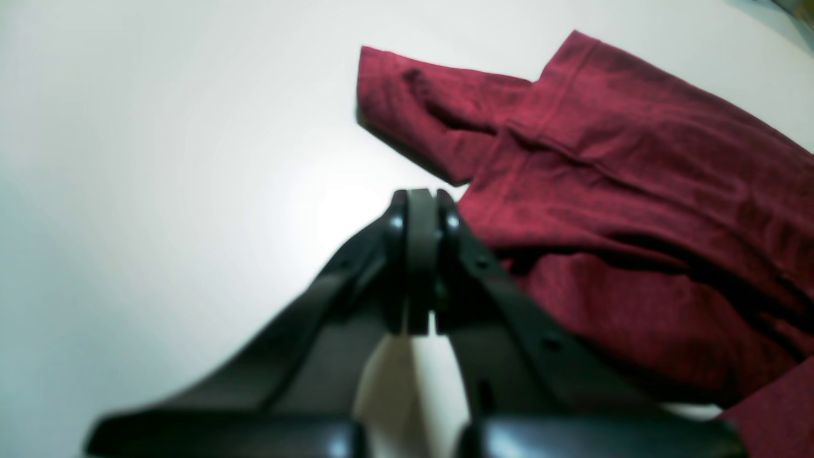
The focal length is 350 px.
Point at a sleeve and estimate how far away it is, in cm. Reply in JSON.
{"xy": [439, 107], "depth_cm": 18.4}
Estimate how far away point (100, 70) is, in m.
0.164
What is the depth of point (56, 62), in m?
0.161
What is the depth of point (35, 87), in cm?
15.3
